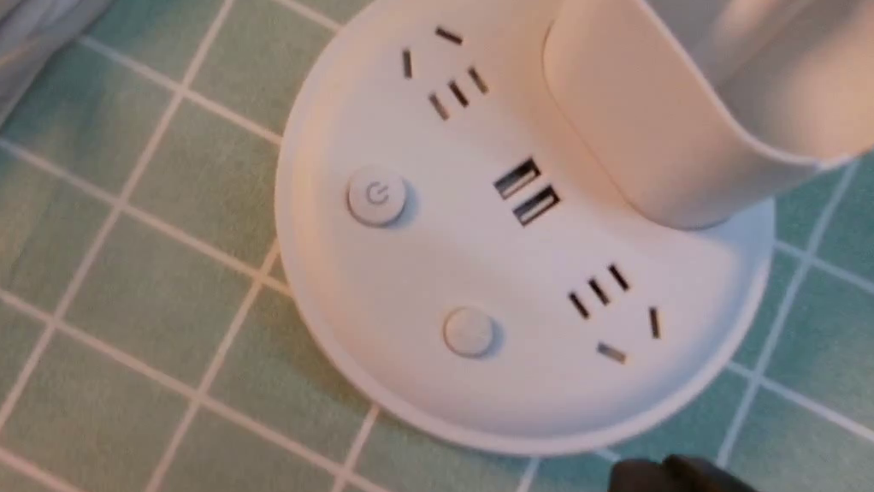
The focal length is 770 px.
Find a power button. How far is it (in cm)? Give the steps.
Pixel: (378, 187)
Edge pixels: (349, 187), (405, 206)
Span in the image = √((405 - 349)² + (206 - 187)²) = 59 px
True span ≈ 1.5 cm
Distance from the camera = focal length × true span / span in the image = 770 × 1.5 / 59 = 19.6 cm
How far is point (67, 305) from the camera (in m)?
0.229
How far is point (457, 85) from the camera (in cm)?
20.7
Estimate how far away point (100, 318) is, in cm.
22.8
